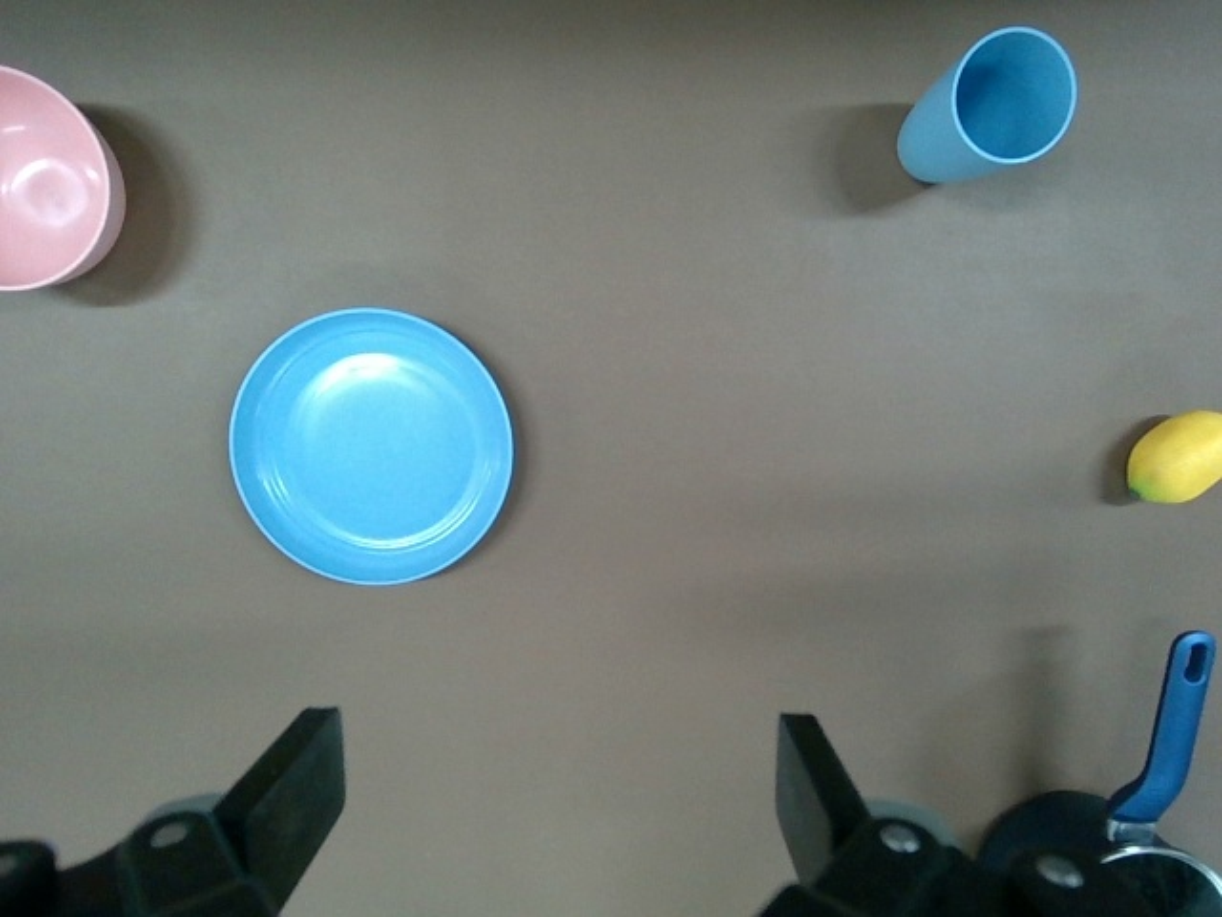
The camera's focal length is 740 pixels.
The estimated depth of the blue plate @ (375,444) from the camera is 53.9 cm.
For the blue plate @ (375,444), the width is 20.0 cm.
